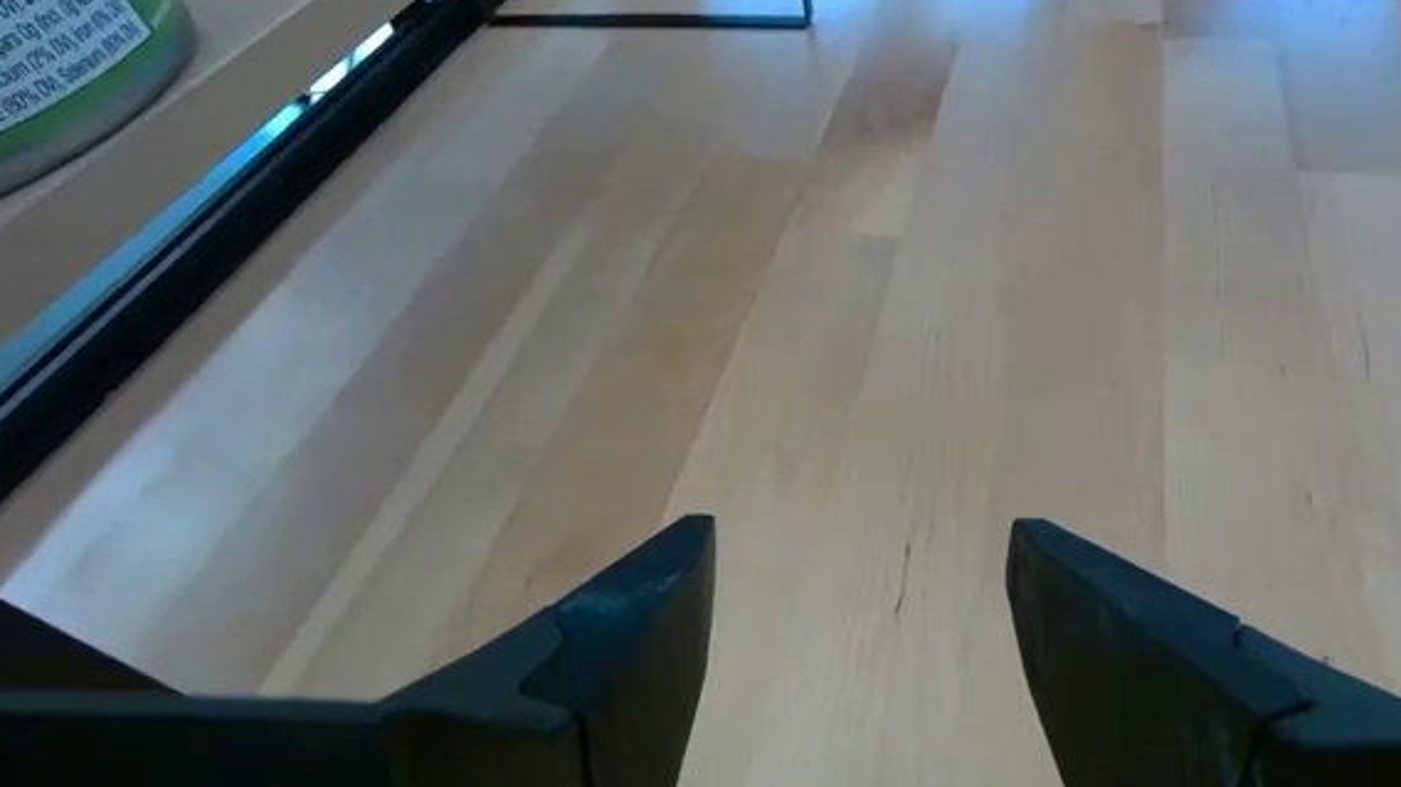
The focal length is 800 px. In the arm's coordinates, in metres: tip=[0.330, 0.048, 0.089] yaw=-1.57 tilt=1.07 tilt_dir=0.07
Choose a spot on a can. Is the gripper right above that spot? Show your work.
Can: at (92, 25)
Where the gripper would land: (888, 780)
Error right in the image ≈ -0.109 m
Error up in the image ≈ 0.068 m
Image right, in the arm's axes = (cos(yaw), sin(yaw)) = (cos(-1.57), sin(-1.57)) = (0.001, -1.000)
Image up, in the arm's axes = (-sin(yaw), cos(yaw)) = (1.000, 0.001)
Move = error right · image right + error up · image up = -0.109 · (0.001, -1.000) + 0.068 · (1.000, 0.001) = (0.068, 0.109) m
Goal = tip + move = (0.330, 0.048) + (0.068, 0.109) = (0.398, 0.157) m
Length of the move = √(0.068² + 0.109²) = 0.128 m
Lined up (within 0.02 m)? 0.128 ≥ 0.02, so no
